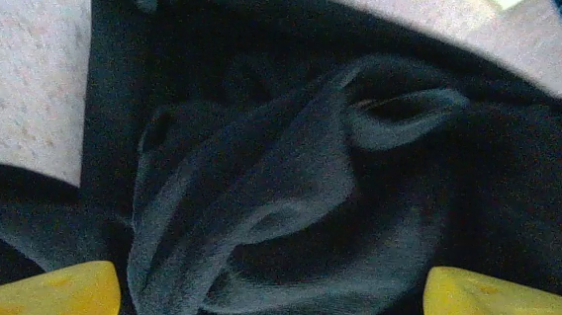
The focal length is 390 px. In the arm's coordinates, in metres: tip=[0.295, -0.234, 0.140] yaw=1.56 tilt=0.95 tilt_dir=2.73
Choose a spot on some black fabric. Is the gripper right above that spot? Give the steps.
Black fabric: at (319, 238)
Going straight down, the gripper lands at: (259, 286)
Offset right in the picture ≈ 0.014 m
Offset up in the picture ≈ 0.012 m
Picture right, in the arm's axes = (cos(yaw), sin(yaw)) = (cos(1.56), sin(1.56)) = (0.011, 1.000)
Picture up, in the arm's axes = (-sin(yaw), cos(yaw)) = (-1.000, 0.011)
Move = offset right × picture right + offset up × picture up = 0.014 × (0.011, 1.000) + 0.012 × (-1.000, 0.011) = (-0.012, 0.014) m
Goal = tip + move = (0.295, -0.234) + (-0.012, 0.014) = (0.283, -0.220) m
Distance to move = √((-0.012)² + 0.014²) = 0.018 m
Lined up (within 0.02 m)? 0.018 < 0.02, so yes
